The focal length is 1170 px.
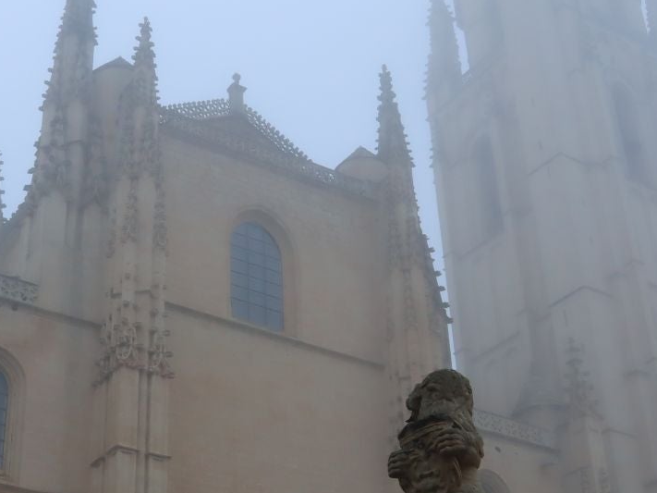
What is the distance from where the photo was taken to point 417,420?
574cm

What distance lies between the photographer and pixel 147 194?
21767 millimetres

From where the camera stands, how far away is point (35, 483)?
1909 cm

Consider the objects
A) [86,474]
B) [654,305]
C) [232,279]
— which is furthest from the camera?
[654,305]

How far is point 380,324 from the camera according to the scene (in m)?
25.2

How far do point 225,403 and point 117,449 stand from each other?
330 cm

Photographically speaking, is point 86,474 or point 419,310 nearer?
point 86,474

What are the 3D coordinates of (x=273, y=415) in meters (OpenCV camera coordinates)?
(-1.07, 3.27, 22.42)

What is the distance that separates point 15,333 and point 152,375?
260 cm

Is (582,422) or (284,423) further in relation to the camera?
(582,422)

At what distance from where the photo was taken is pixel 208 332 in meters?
22.4

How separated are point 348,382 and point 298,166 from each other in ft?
16.6

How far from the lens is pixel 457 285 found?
37.3 m

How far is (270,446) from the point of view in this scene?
22067mm

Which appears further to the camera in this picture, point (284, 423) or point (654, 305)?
point (654, 305)

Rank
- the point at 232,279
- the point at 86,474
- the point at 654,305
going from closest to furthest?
the point at 86,474
the point at 232,279
the point at 654,305

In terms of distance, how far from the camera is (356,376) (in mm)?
24196

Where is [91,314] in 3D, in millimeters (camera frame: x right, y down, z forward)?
(-4387, 1251, 21365)

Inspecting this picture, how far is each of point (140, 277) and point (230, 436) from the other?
344 cm

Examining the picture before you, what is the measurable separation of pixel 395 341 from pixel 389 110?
20.4 feet

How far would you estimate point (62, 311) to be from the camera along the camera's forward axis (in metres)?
21.0

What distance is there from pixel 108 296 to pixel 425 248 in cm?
803

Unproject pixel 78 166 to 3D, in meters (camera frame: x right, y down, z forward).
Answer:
(-4.89, -1.55, 22.60)
